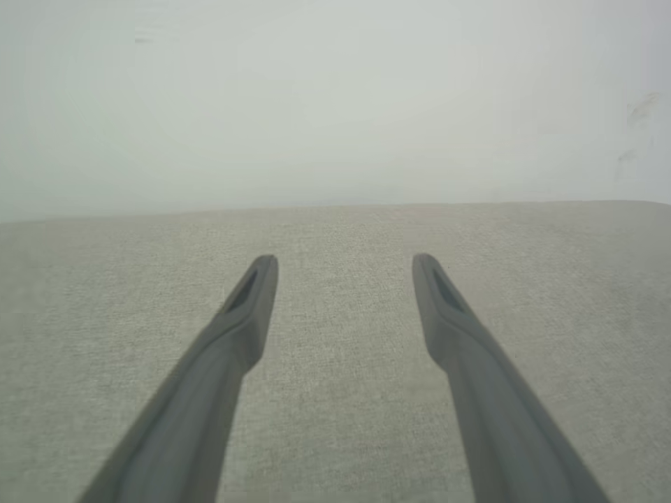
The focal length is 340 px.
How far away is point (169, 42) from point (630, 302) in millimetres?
579

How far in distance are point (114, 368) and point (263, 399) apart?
0.10 m

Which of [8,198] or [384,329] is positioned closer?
[384,329]

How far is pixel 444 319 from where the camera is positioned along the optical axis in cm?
7.8

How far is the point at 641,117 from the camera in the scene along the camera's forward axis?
0.59 metres

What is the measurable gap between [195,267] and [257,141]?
282mm

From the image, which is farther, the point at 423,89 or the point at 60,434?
the point at 423,89

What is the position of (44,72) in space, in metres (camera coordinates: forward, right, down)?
(0.430, -0.367, -0.226)

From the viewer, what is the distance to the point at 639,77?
21.62 inches

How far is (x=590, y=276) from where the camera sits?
1.000ft

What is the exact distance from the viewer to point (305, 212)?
1.319 feet

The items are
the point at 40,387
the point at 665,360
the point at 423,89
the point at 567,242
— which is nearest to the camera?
the point at 40,387

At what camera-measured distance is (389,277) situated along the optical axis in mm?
293

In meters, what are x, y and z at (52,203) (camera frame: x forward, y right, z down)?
(0.526, -0.424, -0.072)

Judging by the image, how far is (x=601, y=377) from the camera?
217 mm

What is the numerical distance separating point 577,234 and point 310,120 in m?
0.39

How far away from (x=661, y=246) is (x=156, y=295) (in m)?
0.52

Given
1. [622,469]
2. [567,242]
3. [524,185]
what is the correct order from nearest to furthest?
[622,469] < [567,242] < [524,185]

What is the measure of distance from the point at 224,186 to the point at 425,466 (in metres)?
0.49

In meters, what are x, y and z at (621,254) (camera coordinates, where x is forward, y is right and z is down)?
(0.339, 0.300, 0.004)

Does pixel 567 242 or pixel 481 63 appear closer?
pixel 567 242

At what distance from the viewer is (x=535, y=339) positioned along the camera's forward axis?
0.792 feet

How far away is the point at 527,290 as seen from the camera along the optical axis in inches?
11.24
